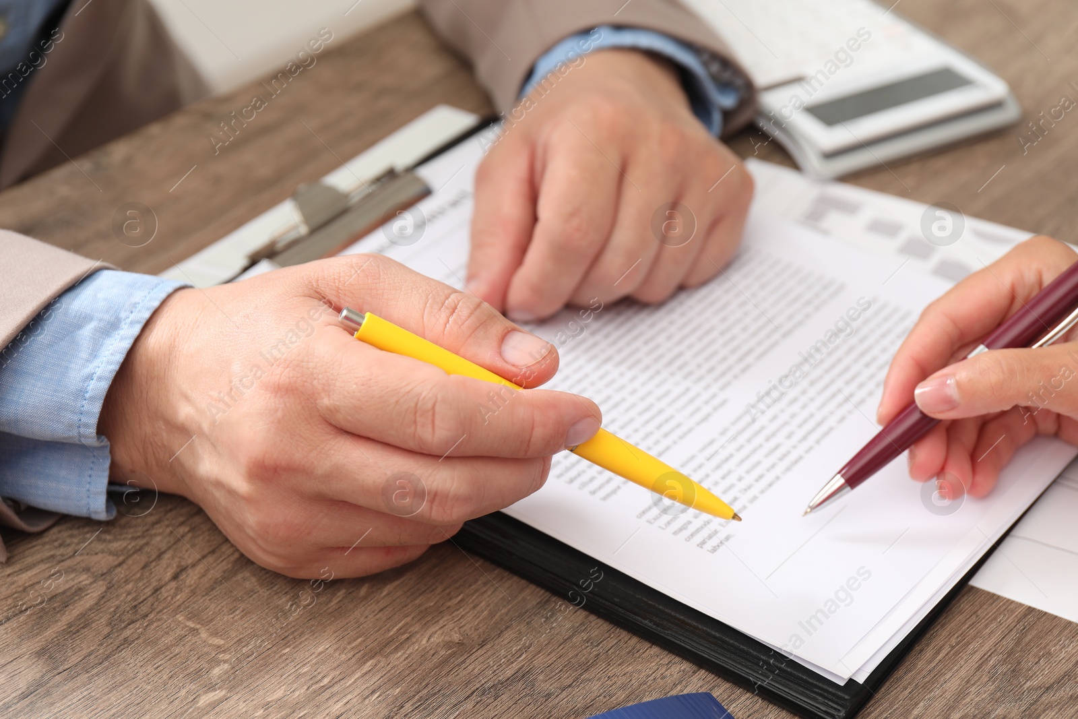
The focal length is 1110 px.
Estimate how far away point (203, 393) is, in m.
0.323
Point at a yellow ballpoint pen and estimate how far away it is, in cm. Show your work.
Location: (587, 449)
Opposite edges: (341, 310), (738, 521)
Span in pixels = √((738 - 341)² + (521 - 310)²) = 450 px
True span ≈ 12.4 cm
Distance from the camera = focal length × true span / span in pixels = 1110 × 12.4 / 450 = 30.6 cm
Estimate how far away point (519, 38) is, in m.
0.498
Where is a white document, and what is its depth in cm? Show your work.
Location: (754, 436)
Opposite edges: (425, 178), (953, 582)
Span in pixels = √((953 - 425)² + (582 - 178)²) = 665 px
True span ≈ 20.8 cm
Distance from the camera = focal length × true span / span in pixels = 1110 × 20.8 / 665 = 34.7 cm
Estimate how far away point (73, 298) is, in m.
0.340
